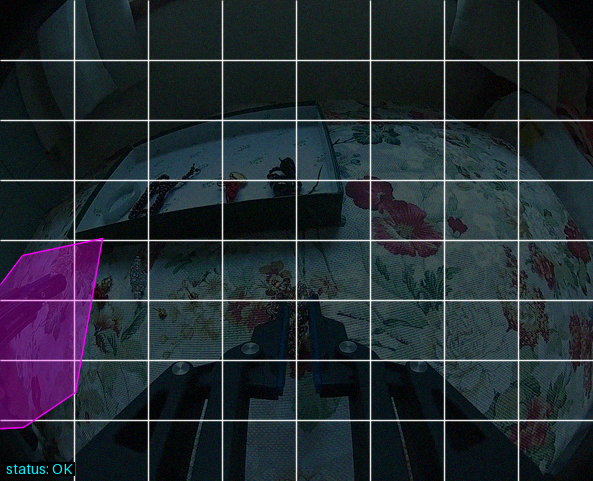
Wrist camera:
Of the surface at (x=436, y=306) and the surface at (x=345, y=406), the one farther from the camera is the surface at (x=436, y=306).
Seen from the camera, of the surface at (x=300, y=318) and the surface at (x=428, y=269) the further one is the surface at (x=428, y=269).
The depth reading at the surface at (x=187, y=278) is sixteen centimetres.
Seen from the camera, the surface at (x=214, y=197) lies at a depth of twenty-two centimetres.
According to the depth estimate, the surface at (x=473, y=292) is thirteen centimetres from the camera.
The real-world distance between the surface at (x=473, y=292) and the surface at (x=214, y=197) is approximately twenty-five centimetres.
